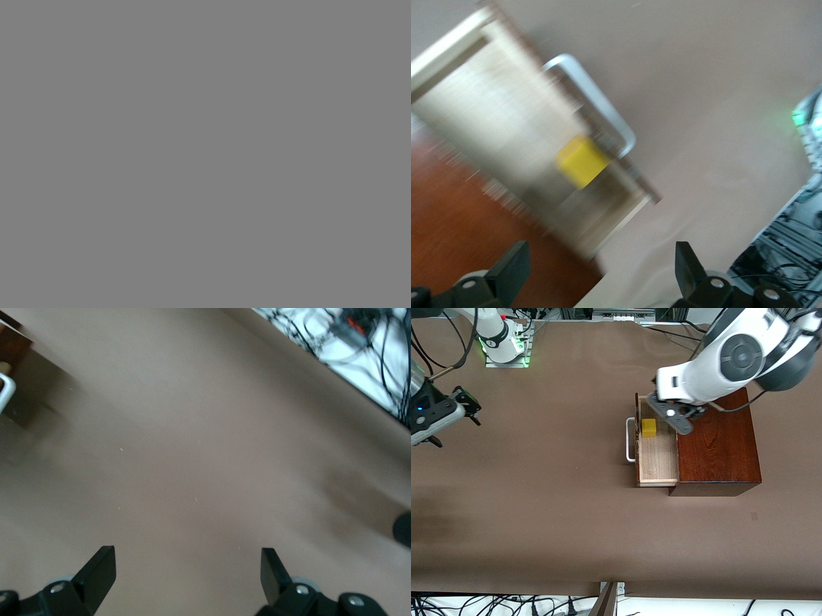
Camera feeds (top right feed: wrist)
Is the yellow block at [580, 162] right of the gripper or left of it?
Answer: left
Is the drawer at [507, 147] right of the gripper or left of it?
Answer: left
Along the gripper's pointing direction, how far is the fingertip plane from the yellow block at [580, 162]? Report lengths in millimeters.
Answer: 198
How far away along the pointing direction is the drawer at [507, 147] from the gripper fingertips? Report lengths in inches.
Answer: 8.1
